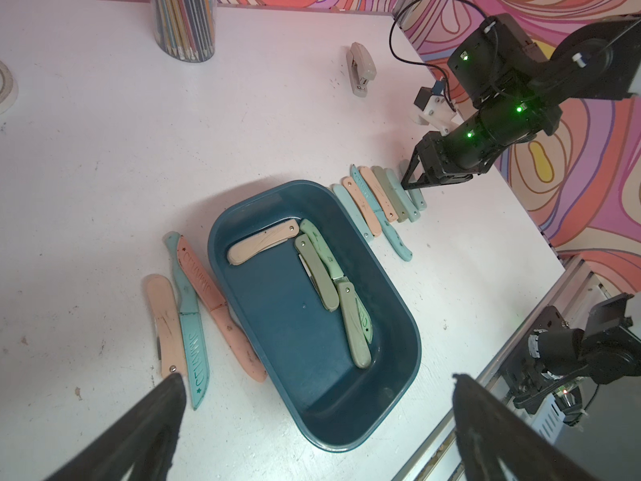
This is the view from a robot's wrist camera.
Depth estimate for the pink knife at pixel (198,272), please.
1. 8.7 centimeters
2. 28.5 centimeters
3. 51.7 centimeters
4. 15.7 centimeters
2
dist the tape roll at pixel (9,83) to the pink knife at pixel (198,272)?
1. 12.1 centimeters
2. 7.9 centimeters
3. 28.3 centimeters
4. 18.5 centimeters
3
Of the teal blade at pixel (194,354) and the dark teal rounded storage box at pixel (287,333), which has the smaller depth?
1. the dark teal rounded storage box
2. the teal blade
2
Estimate depth: the tape roll at pixel (9,83).
1. 130.3 centimeters
2. 60.6 centimeters
3. 28.2 centimeters
3
I'm trying to figure out if the spot at pixel (582,355) or the spot at pixel (89,427) is closer to the camera. Which?
1. the spot at pixel (89,427)
2. the spot at pixel (582,355)
1
Which one is more distant from the lens: the spot at pixel (175,306) or the spot at pixel (338,144)?
1. the spot at pixel (175,306)
2. the spot at pixel (338,144)
2
